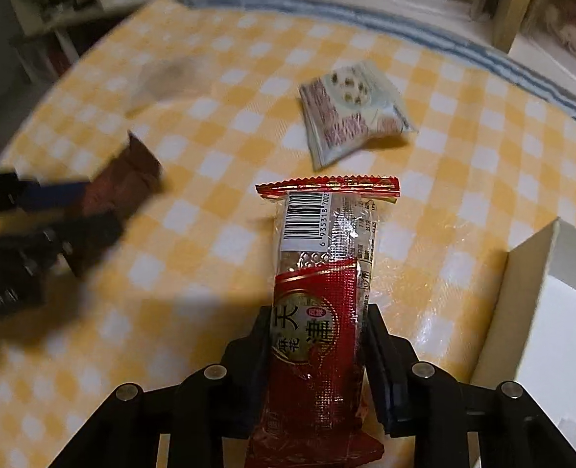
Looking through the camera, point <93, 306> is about 15.7 cm away.
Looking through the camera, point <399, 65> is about 19.8 cm away.
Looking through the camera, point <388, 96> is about 16.1 cm away.
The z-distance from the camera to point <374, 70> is 17.1 cm.
